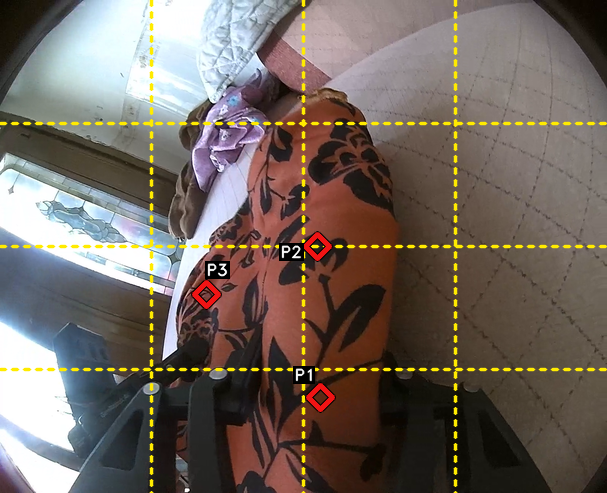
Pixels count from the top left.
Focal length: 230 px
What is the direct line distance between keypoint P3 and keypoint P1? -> about 6.3 inches
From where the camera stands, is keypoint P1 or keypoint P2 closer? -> keypoint P1
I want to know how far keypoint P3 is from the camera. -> about 7.6 inches
